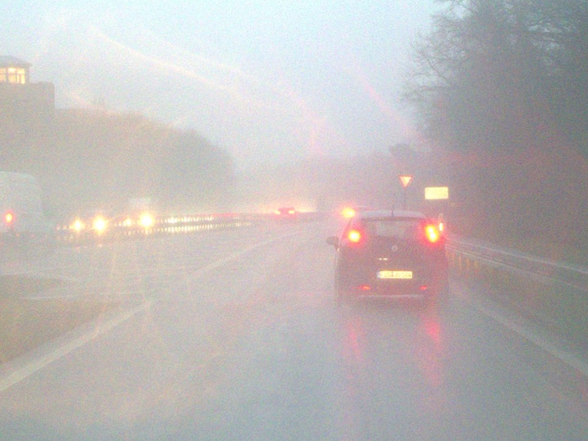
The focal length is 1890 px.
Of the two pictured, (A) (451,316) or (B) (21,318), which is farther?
(A) (451,316)

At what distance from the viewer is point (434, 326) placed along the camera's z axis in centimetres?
2705

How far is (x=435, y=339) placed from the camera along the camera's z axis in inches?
1059

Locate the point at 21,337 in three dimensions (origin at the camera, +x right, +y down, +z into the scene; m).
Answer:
(-3.10, 1.32, 21.61)

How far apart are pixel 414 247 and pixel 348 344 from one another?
5.52ft

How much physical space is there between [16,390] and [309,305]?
38.4ft

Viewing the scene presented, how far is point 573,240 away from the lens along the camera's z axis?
1507cm

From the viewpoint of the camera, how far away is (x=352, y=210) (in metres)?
27.1

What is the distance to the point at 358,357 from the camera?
27.1 meters

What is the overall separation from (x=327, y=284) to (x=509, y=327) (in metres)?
2.66

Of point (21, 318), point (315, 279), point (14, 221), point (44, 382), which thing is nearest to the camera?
point (44, 382)

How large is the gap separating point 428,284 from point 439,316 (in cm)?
47

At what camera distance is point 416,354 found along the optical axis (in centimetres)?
2687

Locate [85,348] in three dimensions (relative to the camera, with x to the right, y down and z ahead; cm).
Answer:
(-219, 134, 2004)

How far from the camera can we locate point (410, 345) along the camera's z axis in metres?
27.0

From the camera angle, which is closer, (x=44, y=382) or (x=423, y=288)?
(x=44, y=382)

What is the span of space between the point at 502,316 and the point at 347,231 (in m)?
2.51

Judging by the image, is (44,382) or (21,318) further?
(21,318)

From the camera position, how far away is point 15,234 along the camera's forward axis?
190 feet

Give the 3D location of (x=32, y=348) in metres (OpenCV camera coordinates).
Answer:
(-2.79, 1.37, 20.39)

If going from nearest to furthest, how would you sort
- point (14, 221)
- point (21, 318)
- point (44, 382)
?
point (44, 382)
point (21, 318)
point (14, 221)

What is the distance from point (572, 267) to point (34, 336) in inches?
349

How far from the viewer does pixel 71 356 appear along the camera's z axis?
19112mm
